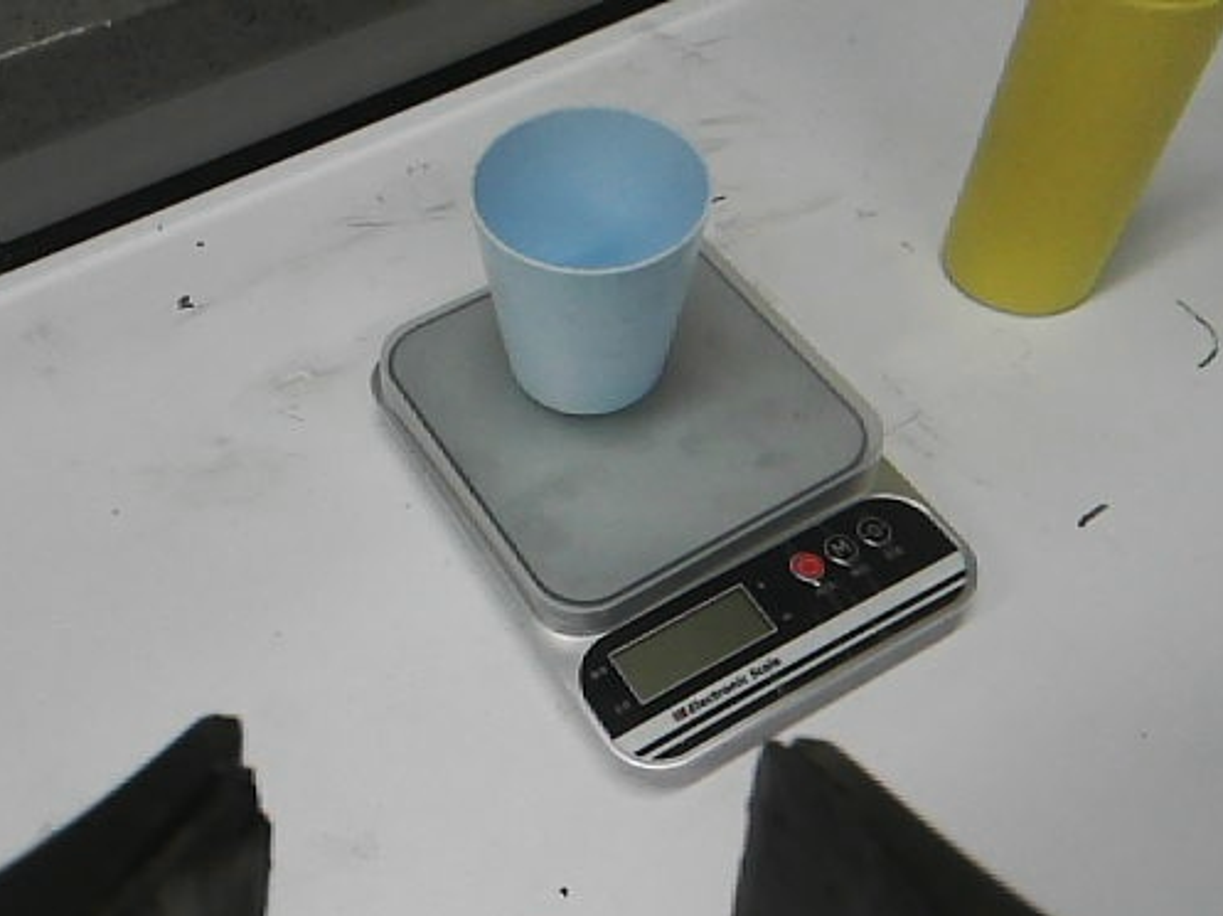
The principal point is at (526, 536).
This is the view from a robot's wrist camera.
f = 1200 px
Prompt: What translation vector, in cm, points from the camera to the yellow bottle? Axes: x right, y down, z forward.
Response: [19.2, -15.4, 40.6]

Prompt: Give three numbers, x, y, z, in cm: the position of the cup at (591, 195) relative to the camera, with axes x right, y down, z forward.
Response: [2.2, -11.5, 40.9]

